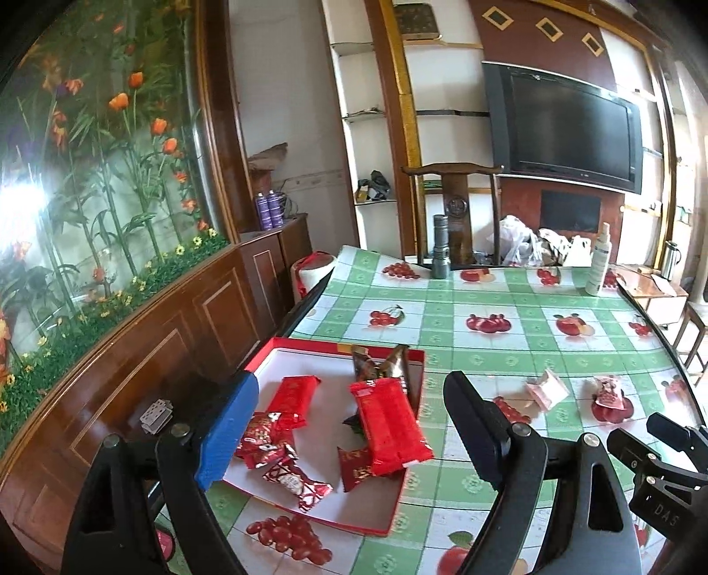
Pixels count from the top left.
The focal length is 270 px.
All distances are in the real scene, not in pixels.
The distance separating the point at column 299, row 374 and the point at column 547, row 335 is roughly 0.429 m.
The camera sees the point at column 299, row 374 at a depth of 0.404 m.
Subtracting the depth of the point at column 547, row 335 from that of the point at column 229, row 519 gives -0.183 m.
